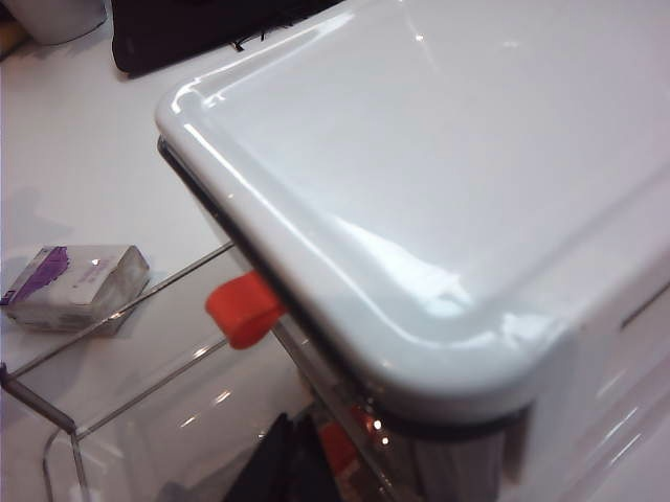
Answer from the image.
Prompt: Quick sanity check: is the white lid at pixel [408, 154] closer than 100mm to the end effector tips?
Response: Yes.

